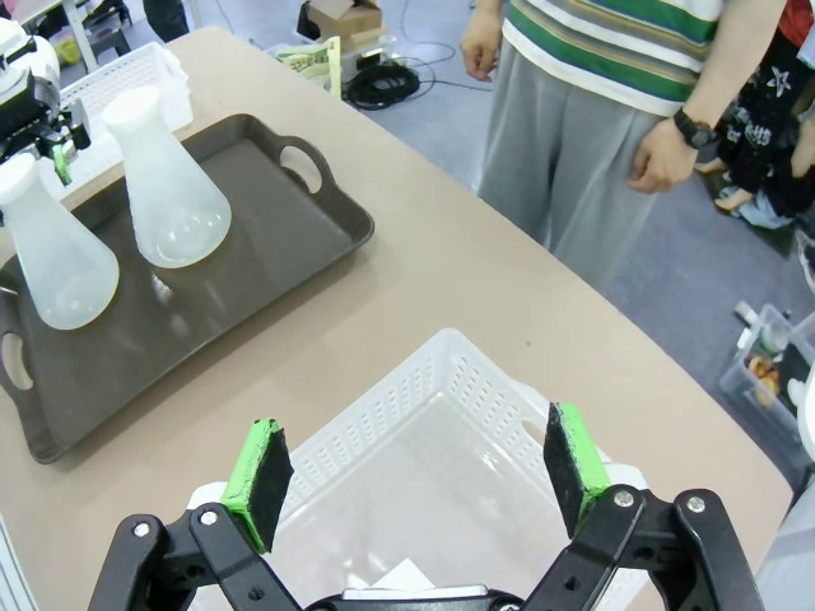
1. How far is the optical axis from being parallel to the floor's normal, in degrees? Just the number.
33
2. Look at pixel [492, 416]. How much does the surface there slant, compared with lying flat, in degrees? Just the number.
84
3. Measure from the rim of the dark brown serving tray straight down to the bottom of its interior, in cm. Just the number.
2.3
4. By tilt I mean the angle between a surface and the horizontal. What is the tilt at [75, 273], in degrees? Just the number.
85
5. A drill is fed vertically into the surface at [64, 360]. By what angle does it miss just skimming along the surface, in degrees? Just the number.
89
